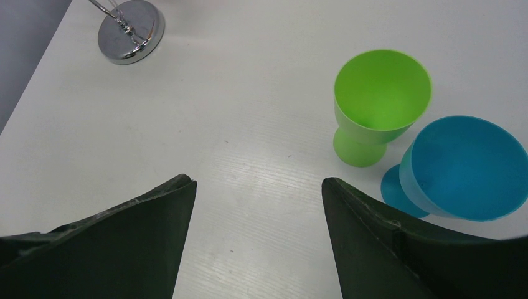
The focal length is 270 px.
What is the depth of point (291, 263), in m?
0.37
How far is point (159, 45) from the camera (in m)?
0.54
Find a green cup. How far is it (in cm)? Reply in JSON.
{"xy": [383, 85], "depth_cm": 28.0}
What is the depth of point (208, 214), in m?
0.42
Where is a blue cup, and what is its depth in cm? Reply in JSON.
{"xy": [459, 177], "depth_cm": 27.5}
